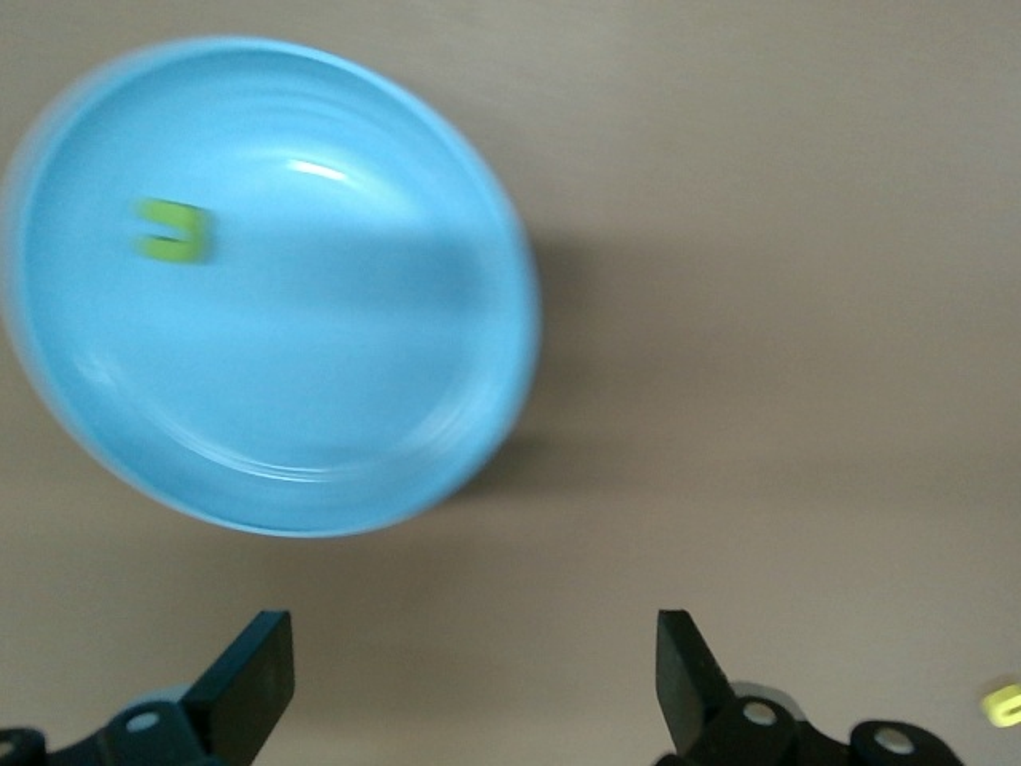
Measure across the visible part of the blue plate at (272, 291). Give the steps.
Actual size ≈ 19.7 cm
Edge pixels: (272, 42), (272, 533)
Apparent size = 533 − 42 = 491 px
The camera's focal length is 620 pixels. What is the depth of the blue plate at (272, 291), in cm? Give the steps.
Depth = focal length × actual size / apparent size = 620 × 19.7 / 491 = 24.9 cm
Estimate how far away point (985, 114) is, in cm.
25.5
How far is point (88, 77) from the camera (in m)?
0.230
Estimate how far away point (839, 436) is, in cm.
30.6
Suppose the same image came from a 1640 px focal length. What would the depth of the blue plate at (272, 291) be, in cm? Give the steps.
Depth = focal length × actual size / apparent size = 1640 × 19.7 / 491 = 65.8 cm
